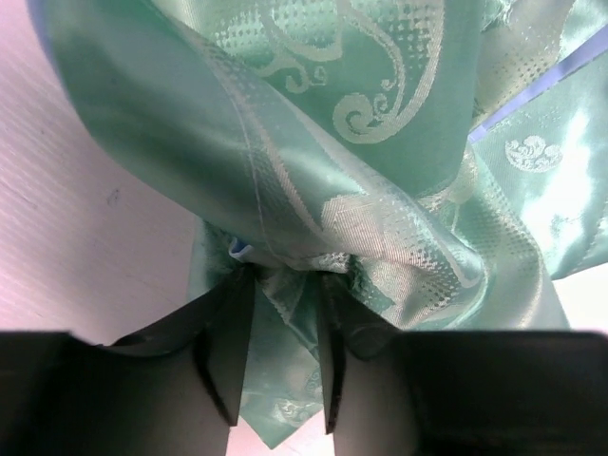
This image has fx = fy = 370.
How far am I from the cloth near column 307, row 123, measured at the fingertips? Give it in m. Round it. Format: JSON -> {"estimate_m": 0.08}
